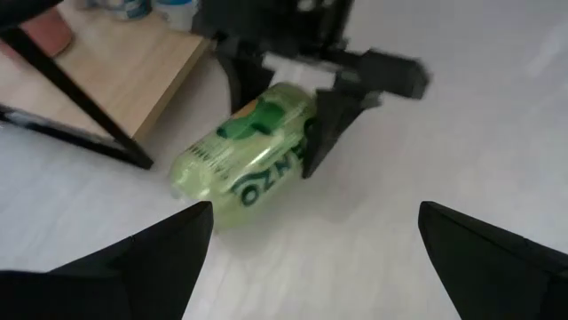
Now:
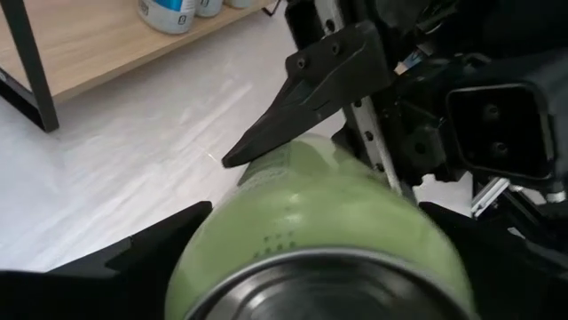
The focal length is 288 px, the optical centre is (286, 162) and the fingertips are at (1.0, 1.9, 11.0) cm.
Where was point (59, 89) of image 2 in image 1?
[135, 128]
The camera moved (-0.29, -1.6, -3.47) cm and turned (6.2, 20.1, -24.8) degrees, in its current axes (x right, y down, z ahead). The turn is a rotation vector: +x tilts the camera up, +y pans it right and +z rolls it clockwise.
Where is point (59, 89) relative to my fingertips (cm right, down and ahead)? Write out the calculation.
Match in image 1: (135, 128)
Lens distortion: small
Without the rotation = (135, 128) rotated by (-6.2, -20.1, 24.8) degrees = (12, 52)
Shift in x = 12 − 59 = -47 px
Pixels from centre = 12 − 286 = -274 px
Depth = (focal length × move right − pixels from centre × move ahead) / shift = (288 × (-0.29) − (-274) × (-3.47)) / (-47) = (-83.52 − 950.78) / (-47) = -1034.3 / (-47) = 22.0 cm
Right of the camera ≈ -17.6 cm
Down from the camera ≈ -5.7 cm
Offset = (right, down, depth) − fingertips = (-17.6, -5.7, 22.0) − (1.0, 1.9, 11.0) = (-18.6, -7.6, 11.0) cm
Would closing now pinch that exact spot? no
